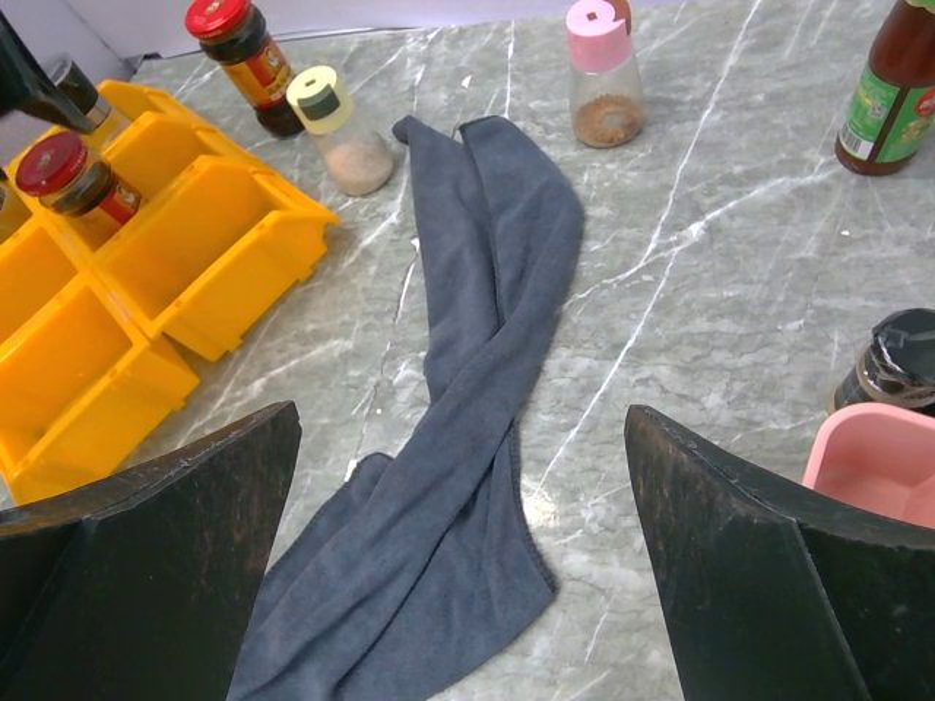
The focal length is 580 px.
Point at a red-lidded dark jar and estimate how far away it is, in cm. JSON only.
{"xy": [73, 181], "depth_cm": 47.6}
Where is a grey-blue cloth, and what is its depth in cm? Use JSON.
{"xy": [414, 577], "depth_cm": 37.5}
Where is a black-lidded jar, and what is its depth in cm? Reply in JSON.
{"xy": [894, 373], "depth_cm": 26.7}
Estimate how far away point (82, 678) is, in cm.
7.4
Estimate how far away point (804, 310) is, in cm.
39.4
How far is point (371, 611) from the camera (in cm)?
37.3
